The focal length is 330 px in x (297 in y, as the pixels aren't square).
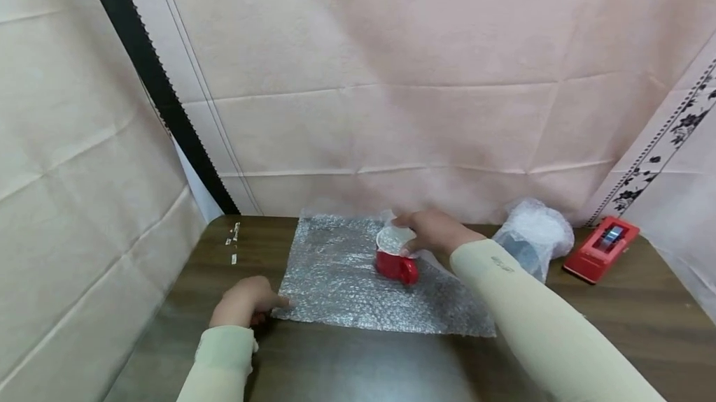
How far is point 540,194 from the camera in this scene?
71.9cm

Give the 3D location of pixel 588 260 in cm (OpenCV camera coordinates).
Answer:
(42.6, 12.3, 65.0)

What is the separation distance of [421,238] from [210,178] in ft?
1.59

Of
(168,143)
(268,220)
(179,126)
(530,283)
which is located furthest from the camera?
(268,220)

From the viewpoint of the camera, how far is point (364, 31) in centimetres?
52.2

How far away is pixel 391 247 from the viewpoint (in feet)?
2.05

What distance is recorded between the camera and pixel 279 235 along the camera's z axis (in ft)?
2.58

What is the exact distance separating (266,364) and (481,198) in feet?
1.89

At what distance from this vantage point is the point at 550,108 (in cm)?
59.6

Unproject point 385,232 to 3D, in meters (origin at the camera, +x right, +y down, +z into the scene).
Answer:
(0.053, 0.068, 0.650)

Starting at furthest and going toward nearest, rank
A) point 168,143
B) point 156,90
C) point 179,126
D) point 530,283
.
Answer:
point 168,143 → point 179,126 → point 156,90 → point 530,283

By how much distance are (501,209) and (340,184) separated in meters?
0.37

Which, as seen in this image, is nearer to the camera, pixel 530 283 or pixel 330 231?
pixel 530 283

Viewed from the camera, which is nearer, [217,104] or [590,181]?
[217,104]

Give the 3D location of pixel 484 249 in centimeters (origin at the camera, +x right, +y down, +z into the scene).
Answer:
(17.1, 7.3, 46.5)

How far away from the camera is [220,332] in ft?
1.47

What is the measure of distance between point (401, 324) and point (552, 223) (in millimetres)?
359

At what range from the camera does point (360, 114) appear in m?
0.63

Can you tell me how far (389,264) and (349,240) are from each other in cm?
13.0

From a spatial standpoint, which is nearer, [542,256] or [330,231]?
[542,256]

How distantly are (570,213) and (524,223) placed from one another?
167mm

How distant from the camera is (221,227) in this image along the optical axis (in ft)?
2.66

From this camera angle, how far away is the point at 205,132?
0.63m
